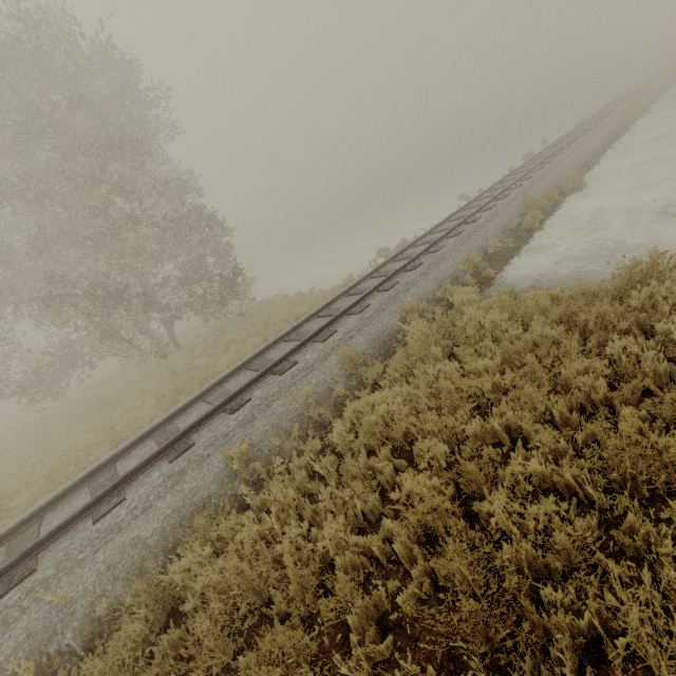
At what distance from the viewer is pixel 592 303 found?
5.79 m

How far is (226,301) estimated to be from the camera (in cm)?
1645

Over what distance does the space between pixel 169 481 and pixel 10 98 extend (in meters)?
14.8

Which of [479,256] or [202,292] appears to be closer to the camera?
[479,256]

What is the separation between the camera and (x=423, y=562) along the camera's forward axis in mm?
3273

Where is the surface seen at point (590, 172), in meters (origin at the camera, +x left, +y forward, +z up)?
(-11.20, 14.97, 7.32)

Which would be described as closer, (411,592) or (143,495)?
(411,592)

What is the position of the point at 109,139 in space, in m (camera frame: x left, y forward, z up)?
(7.85, 11.61, 6.80)

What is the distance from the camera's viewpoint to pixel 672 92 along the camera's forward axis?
26.8 metres

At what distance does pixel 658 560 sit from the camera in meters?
2.64

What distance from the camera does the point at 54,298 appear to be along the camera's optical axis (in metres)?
12.0

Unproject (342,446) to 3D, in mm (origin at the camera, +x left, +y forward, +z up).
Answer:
(-77, 5504, -1763)

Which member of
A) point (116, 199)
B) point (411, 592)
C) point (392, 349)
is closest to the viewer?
point (411, 592)

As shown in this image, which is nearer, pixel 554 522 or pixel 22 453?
pixel 554 522

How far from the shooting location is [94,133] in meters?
12.1

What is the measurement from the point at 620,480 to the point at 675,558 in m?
0.62

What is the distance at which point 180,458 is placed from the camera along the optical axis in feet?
21.0

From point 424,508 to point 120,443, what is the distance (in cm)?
988

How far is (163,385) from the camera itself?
12805 mm

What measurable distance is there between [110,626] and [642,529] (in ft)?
19.5

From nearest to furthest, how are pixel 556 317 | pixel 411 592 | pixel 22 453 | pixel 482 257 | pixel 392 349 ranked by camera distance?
1. pixel 411 592
2. pixel 556 317
3. pixel 392 349
4. pixel 482 257
5. pixel 22 453

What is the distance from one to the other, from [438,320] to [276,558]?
5160 mm
